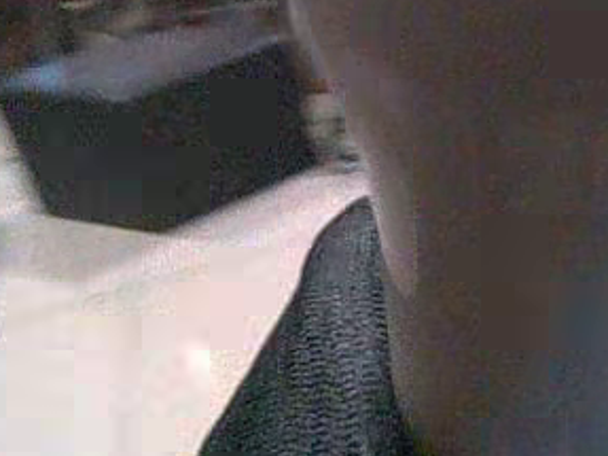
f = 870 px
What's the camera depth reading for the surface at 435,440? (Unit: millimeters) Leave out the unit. 60
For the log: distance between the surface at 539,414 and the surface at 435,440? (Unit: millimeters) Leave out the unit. 8
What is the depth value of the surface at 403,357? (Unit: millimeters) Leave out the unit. 59
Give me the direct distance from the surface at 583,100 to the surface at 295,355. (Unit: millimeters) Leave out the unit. 29
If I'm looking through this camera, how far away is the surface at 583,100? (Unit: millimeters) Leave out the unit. 57
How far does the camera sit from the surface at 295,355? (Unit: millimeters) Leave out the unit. 67
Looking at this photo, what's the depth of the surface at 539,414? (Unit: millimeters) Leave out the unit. 56
